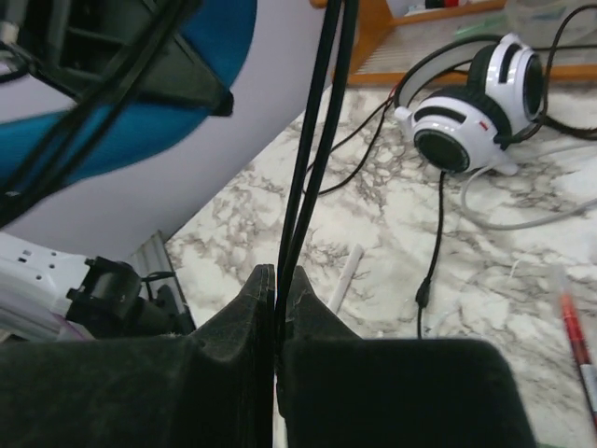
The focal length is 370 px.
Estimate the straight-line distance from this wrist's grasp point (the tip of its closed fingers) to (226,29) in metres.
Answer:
0.125

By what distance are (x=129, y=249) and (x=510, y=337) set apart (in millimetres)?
712

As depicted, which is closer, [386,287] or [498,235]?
[498,235]

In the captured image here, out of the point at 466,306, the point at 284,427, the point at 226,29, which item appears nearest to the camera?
the point at 284,427

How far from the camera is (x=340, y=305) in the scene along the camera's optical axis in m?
0.402

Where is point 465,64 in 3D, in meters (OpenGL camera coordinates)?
(0.228, 0.226, -0.505)

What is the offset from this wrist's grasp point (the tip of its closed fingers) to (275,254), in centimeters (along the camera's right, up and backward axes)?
(-3.1, -2.0, -36.9)

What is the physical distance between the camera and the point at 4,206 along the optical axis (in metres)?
0.134

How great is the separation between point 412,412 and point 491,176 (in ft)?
1.394

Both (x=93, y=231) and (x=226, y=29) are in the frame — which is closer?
(x=226, y=29)

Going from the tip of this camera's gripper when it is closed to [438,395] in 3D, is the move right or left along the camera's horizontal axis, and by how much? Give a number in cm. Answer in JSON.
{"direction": "right", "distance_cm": 1.7}

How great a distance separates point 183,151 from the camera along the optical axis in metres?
0.728

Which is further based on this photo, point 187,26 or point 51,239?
point 51,239

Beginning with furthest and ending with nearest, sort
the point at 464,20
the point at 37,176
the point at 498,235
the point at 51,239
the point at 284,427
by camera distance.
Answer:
the point at 51,239
the point at 464,20
the point at 498,235
the point at 37,176
the point at 284,427

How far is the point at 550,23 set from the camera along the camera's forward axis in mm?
425

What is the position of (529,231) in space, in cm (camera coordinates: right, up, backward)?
(21.2, -0.5, -33.6)

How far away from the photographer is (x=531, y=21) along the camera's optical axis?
0.436 m

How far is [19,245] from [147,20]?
363 millimetres

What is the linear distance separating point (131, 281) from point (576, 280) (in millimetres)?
482

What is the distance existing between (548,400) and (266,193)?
48.2 cm

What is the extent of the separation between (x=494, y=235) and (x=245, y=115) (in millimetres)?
555

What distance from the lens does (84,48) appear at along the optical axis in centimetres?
18.4

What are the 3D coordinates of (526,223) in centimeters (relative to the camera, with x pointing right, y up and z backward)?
(21.1, 0.3, -33.9)

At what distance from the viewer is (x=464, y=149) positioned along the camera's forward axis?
0.364 meters

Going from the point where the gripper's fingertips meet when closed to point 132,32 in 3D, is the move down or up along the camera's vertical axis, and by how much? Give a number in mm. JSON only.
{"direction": "up", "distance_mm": 120}

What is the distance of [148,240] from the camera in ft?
2.544

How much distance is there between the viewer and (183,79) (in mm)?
184
